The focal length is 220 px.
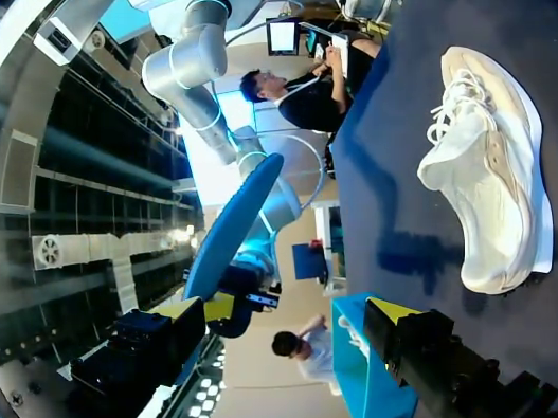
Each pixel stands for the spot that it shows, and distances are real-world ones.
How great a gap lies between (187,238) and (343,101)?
6.35 meters

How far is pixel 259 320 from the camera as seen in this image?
2.54 m

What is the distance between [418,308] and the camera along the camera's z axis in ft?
1.24

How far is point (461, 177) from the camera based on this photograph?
0.18 m

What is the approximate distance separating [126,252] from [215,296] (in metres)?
5.04

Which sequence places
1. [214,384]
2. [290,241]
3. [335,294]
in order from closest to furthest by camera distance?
1. [335,294]
2. [290,241]
3. [214,384]

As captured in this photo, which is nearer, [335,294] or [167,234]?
[335,294]

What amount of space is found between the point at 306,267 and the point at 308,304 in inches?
39.01

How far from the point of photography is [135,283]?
4175mm

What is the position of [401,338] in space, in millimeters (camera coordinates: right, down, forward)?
(43, 45, 60)

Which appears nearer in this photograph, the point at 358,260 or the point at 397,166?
the point at 397,166

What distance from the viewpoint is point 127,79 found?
3679mm

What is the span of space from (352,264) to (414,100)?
708 millimetres

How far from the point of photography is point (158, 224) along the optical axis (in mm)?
5300

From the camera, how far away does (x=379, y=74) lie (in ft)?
1.48

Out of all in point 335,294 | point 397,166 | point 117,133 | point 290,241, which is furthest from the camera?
point 117,133

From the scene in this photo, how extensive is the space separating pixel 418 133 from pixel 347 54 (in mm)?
935

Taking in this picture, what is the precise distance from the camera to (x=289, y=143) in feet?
7.05

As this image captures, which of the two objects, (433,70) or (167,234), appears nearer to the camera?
(433,70)

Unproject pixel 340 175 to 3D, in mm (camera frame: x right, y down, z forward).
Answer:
(272, -152, 962)

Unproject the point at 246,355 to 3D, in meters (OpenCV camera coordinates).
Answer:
(-0.405, 1.737, 2.244)

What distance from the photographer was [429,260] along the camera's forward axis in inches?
14.03

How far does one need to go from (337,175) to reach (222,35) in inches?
31.10
